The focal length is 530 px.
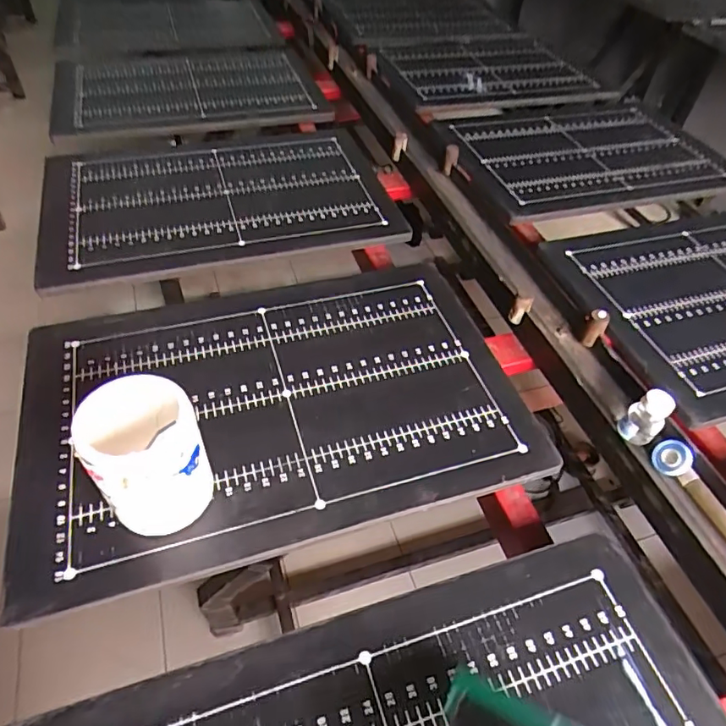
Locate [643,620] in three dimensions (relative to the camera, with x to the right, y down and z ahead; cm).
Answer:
(27.4, 25.1, 51.9)

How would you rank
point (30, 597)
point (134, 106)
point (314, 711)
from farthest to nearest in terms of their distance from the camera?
point (134, 106) > point (30, 597) > point (314, 711)

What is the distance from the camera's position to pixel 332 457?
0.620 m

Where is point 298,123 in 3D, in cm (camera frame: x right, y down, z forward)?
(-16.1, -59.5, 132.5)

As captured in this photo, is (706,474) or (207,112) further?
(207,112)

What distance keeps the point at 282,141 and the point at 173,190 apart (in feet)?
0.999

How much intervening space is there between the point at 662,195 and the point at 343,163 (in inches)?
26.58

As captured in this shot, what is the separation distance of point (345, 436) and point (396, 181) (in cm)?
66.3

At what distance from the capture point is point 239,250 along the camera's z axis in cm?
89.2

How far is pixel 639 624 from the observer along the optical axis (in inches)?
20.29

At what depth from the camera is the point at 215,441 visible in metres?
0.631

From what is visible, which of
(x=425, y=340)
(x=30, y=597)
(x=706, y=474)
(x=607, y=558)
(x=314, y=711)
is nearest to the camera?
(x=314, y=711)

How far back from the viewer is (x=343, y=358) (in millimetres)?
721

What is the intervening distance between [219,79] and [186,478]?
131.8 centimetres

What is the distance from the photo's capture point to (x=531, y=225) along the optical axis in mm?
1023

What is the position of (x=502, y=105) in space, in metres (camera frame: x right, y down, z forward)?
(0.360, -0.666, 1.375)

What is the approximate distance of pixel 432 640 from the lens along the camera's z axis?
0.497 metres

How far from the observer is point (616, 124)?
135.2cm

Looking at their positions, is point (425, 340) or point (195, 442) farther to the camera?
point (425, 340)

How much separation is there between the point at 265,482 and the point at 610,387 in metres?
0.479

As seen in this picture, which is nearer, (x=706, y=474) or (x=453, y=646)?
(x=453, y=646)

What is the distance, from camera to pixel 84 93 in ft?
4.123

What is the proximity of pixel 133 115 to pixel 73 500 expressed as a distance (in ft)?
3.375
